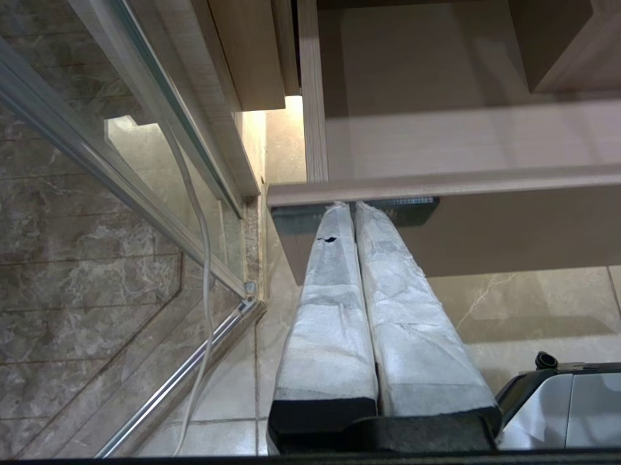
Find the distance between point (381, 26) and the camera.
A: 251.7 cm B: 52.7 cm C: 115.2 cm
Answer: B
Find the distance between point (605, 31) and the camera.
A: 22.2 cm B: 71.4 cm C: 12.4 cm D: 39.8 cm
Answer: D
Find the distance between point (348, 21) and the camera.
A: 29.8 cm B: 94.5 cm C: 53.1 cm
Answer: C
